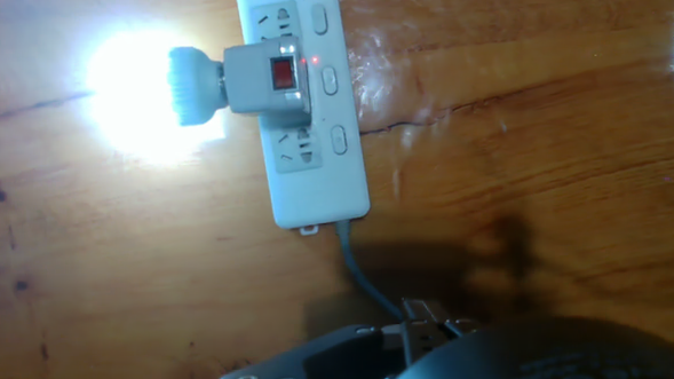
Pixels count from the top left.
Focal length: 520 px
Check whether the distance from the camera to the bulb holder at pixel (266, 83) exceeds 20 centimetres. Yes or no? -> Yes.
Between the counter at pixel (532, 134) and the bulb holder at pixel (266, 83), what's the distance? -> 21.1 centimetres.
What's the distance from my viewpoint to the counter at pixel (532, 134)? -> 39.5 centimetres.
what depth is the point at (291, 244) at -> 40.3 centimetres.
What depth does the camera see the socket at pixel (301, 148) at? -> 37.1 centimetres.
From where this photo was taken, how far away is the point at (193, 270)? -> 40.6 centimetres.
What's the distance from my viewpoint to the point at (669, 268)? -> 39.9 centimetres.
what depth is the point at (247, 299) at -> 40.6 centimetres.
